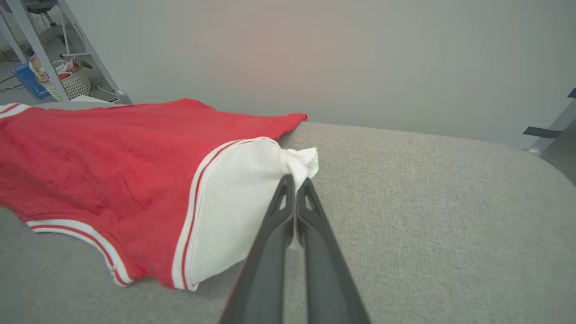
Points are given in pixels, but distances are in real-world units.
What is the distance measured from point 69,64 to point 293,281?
67.40 inches

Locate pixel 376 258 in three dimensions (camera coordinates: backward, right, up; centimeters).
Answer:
(-19.5, 8.0, -8.8)

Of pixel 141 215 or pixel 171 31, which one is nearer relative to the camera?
pixel 141 215

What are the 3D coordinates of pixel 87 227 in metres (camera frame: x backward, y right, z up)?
(-0.217, -0.201, -0.069)

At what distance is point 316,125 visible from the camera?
35.8 centimetres

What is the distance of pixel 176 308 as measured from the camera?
6.88 inches

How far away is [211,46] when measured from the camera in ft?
1.70

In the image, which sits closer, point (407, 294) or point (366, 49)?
point (407, 294)

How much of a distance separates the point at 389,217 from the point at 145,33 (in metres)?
0.68

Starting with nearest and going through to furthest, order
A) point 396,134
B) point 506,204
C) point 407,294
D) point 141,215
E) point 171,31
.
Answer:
point 407,294, point 141,215, point 506,204, point 396,134, point 171,31

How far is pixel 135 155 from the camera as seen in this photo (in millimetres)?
218

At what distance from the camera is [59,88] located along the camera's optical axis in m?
1.01

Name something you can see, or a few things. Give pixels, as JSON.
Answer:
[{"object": "white basket", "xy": [68, 81]}]

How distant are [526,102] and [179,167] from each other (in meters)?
0.59

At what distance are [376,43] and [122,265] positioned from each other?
0.49 meters

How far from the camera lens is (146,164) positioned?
0.697 feet

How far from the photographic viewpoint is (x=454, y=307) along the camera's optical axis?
0.17m

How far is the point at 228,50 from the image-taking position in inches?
20.20
